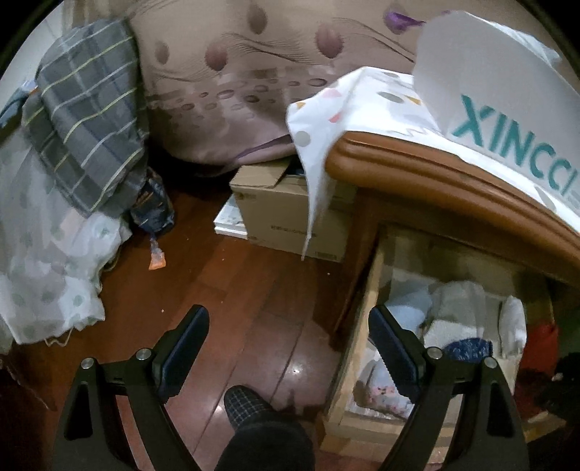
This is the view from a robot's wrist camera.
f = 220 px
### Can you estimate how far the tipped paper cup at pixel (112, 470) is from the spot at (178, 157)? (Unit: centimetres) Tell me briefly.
I don't see any tipped paper cup in this image.

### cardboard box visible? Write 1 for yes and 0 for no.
1

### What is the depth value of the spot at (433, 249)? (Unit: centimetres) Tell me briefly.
The camera is 32.1 cm from the spot at (433, 249).

